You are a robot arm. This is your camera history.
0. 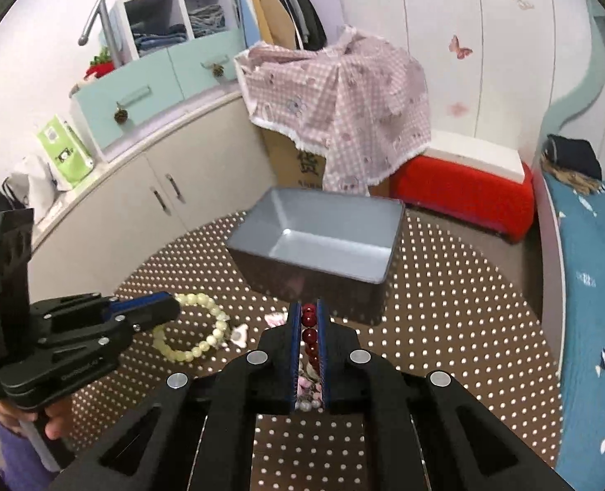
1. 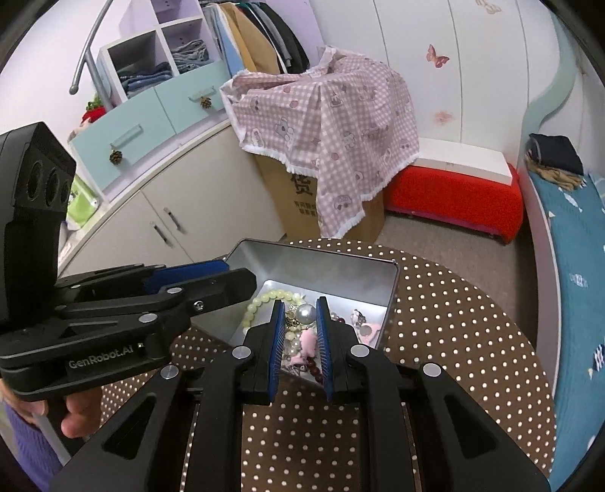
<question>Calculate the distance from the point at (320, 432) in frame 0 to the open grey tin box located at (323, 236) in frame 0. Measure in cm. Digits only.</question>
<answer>20.8</answer>
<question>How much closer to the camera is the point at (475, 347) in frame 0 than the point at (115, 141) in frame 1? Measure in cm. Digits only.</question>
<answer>39.2</answer>
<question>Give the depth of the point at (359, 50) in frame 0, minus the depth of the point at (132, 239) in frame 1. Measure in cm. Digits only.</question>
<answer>30.2</answer>
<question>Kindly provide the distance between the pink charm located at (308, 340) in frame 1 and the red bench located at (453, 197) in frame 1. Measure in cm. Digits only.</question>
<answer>110.6</answer>
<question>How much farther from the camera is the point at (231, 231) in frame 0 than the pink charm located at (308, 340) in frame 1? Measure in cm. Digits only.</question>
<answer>16.1</answer>
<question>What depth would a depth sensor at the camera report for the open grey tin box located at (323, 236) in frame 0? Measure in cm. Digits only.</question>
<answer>29.7</answer>
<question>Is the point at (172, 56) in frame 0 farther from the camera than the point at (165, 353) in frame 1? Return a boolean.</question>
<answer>true</answer>
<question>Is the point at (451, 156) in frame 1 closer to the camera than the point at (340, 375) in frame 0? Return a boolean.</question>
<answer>false</answer>
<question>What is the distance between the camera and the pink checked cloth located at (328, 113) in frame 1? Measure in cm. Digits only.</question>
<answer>60.3</answer>
